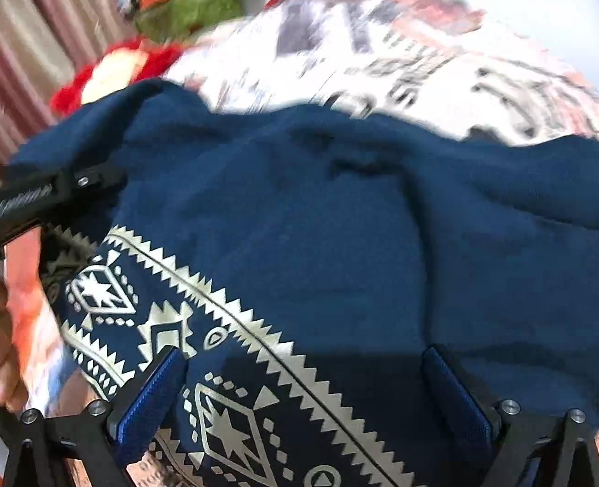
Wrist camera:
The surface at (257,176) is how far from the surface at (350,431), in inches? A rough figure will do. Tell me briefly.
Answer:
Measured in 3D, the distance from the surface at (350,431) to the surface at (257,176) is 5 inches.
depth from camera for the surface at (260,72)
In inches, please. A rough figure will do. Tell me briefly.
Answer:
The z-distance from the camera to the surface at (260,72) is 10 inches.
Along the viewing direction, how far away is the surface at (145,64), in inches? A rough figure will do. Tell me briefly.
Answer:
The depth of the surface at (145,64) is 15 inches.
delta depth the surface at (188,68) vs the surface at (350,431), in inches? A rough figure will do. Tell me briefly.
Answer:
The surface at (188,68) sits deeper in the scene than the surface at (350,431), by 10 inches.
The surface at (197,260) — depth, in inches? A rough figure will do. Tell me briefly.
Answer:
Looking through the camera, the surface at (197,260) is about 5 inches away.
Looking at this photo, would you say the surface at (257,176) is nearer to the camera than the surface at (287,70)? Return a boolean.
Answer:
True
